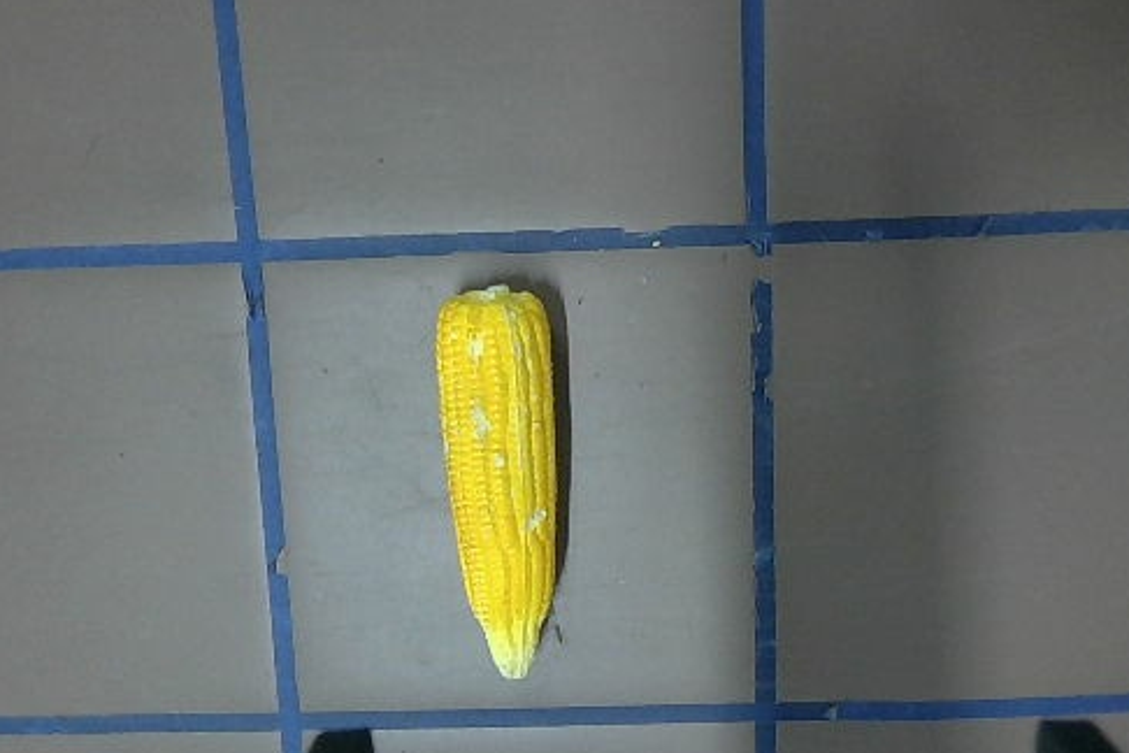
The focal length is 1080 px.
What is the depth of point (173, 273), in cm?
50.8
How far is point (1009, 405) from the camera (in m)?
0.510
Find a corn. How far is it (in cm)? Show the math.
Location: (491, 331)
Edge pixels: (490, 289), (512, 676)
Apparent size = √((512 − 490)² + (676 − 289)²) = 388 px
Physical size ≈ 18.3 cm
Depth = focal length × physical size / apparent size = 1080 × 18.3 / 388 = 50.9 cm
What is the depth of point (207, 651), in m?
0.541
